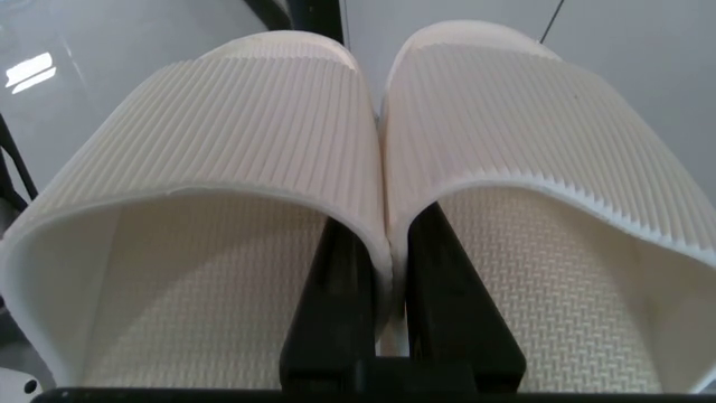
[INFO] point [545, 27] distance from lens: 36.9cm.
